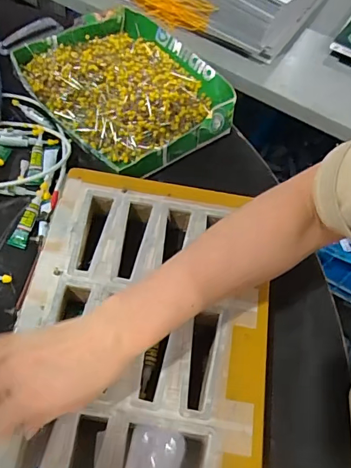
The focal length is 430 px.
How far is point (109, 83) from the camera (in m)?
0.550
